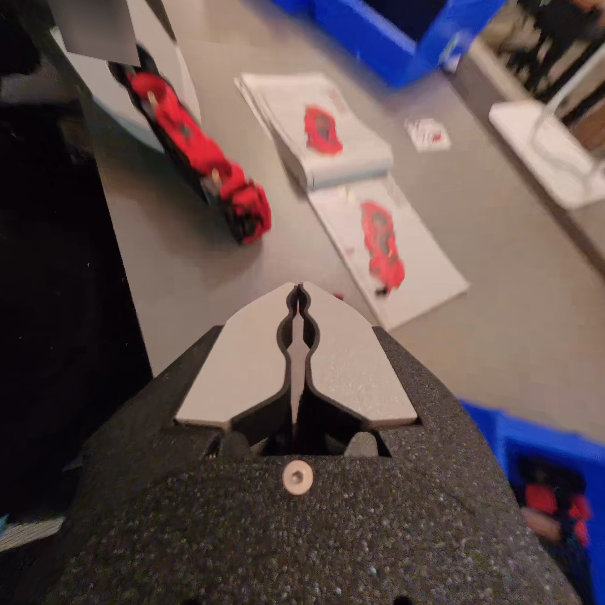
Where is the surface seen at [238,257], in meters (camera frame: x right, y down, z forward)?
(-0.062, -0.043, 0.245)

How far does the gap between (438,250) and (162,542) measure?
342mm

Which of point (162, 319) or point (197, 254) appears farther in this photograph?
point (197, 254)

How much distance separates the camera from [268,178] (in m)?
0.288

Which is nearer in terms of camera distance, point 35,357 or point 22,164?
point 35,357

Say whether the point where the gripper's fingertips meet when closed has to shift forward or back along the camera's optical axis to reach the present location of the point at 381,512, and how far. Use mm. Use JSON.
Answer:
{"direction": "back", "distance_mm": 99}

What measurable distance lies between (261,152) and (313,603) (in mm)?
346

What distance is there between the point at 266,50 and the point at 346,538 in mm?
524

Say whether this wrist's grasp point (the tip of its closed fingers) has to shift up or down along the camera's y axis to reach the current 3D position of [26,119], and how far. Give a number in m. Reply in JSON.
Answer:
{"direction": "up", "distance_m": 0.205}

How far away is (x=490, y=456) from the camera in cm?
5.8

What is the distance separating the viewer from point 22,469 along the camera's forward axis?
0.226 m

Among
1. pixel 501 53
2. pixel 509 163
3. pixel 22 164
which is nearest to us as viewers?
pixel 22 164

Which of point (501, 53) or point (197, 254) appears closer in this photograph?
point (197, 254)

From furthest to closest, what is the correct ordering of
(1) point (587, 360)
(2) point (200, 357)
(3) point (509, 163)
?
(3) point (509, 163)
(1) point (587, 360)
(2) point (200, 357)

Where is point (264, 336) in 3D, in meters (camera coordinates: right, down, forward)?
(-0.014, 0.012, 0.090)

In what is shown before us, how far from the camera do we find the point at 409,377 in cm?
7.6

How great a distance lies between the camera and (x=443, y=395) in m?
0.071

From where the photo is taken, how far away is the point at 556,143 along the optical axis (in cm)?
45.4

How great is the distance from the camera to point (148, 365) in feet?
0.922

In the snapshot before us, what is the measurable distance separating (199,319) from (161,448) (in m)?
0.170

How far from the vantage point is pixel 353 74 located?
0.398 m

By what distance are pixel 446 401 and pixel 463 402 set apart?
0.173 m

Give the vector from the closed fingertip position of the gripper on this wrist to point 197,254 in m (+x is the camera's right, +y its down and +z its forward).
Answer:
(-0.097, -0.036, 0.093)

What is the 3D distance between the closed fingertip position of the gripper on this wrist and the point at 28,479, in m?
0.323

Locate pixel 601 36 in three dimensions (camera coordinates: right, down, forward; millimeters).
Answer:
(1360, -1208, 1154)

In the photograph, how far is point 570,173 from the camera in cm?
43.7

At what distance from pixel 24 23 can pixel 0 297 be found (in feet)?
0.637
